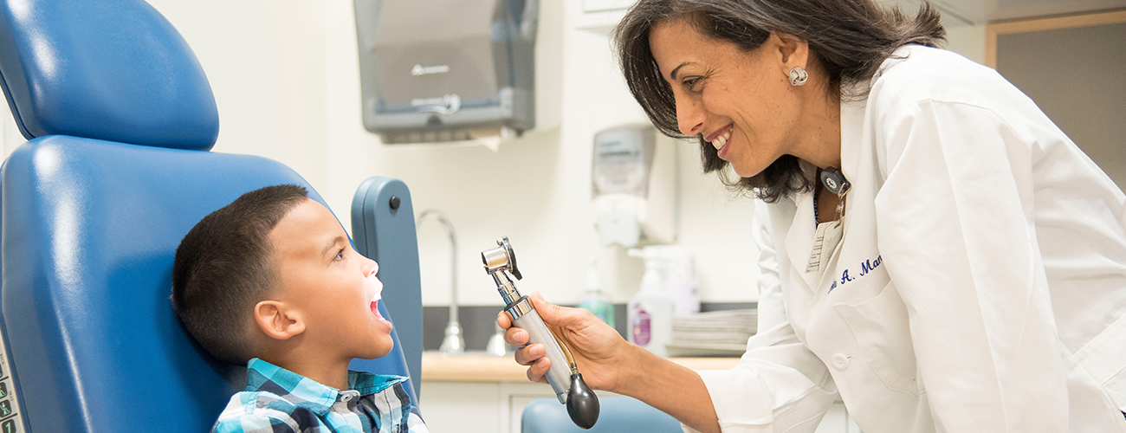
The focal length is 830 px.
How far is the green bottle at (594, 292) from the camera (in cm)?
223.6
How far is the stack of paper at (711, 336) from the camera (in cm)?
193.1
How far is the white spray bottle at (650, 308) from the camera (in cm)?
209.8
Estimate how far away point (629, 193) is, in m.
2.178
